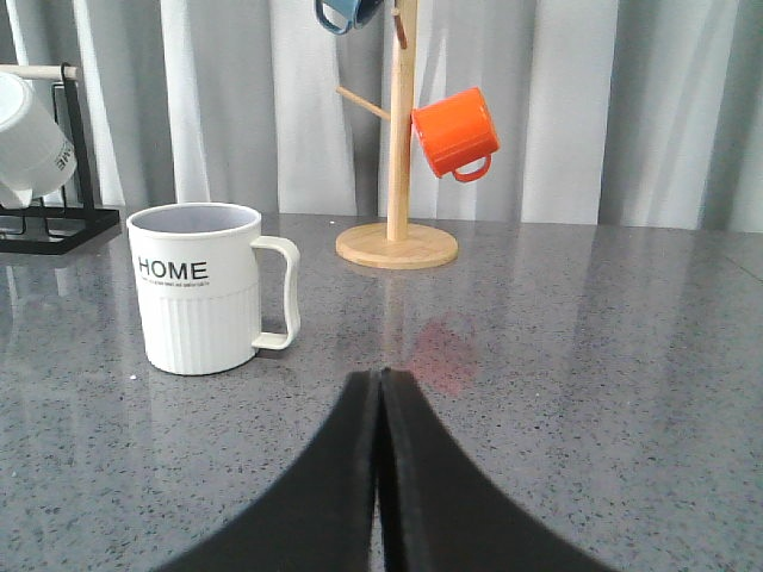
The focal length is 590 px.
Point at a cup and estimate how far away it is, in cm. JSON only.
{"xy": [194, 249], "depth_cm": 34.7}
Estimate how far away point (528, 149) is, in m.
0.725
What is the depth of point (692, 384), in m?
0.385
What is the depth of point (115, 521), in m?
0.264
